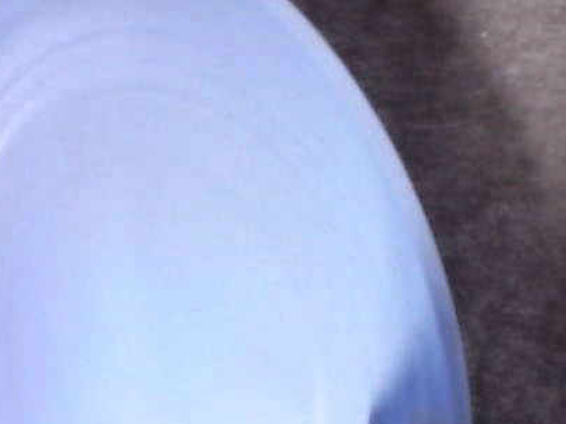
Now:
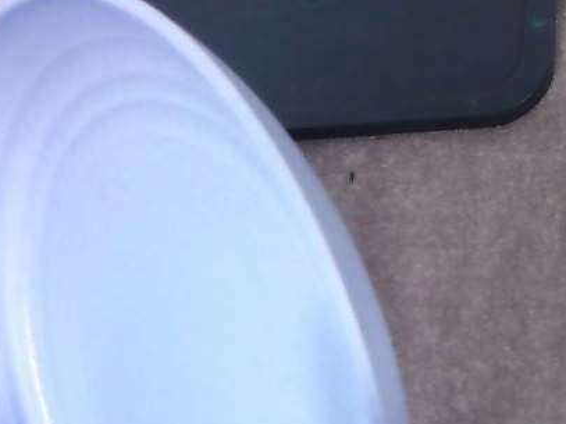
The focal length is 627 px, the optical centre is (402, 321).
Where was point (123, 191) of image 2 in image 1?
out of view
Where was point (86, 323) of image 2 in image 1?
out of view
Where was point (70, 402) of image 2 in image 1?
out of view
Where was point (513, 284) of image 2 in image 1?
out of view
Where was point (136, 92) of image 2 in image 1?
out of view
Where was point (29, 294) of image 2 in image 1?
out of view
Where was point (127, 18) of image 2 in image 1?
out of view
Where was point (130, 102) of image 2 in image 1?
out of view
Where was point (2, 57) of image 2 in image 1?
out of view
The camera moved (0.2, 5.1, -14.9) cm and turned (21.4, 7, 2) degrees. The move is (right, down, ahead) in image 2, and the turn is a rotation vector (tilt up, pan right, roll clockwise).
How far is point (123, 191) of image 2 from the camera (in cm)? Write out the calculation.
In image 1: out of view, so can't triangulate
Depth by eye ≈ 16.7 cm
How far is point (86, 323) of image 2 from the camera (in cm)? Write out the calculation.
In image 1: out of view, so can't triangulate
Depth by eye ≈ 19.9 cm
